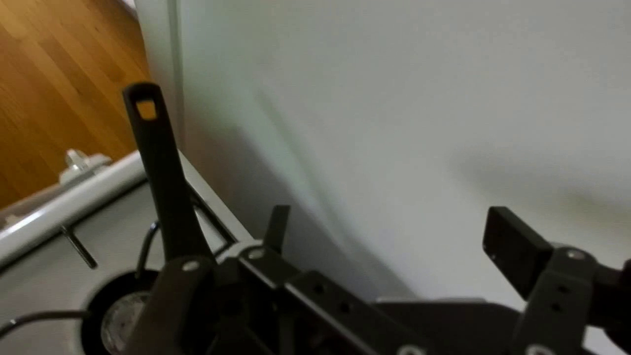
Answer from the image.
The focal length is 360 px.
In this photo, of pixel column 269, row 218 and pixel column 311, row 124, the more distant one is pixel column 269, row 218.
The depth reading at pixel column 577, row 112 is 173 mm.
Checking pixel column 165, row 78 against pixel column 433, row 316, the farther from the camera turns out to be pixel column 165, row 78.
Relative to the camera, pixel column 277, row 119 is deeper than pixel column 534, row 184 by 174 mm.
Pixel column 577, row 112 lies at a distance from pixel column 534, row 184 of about 54 mm.
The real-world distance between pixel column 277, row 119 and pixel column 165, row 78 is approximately 275 mm.
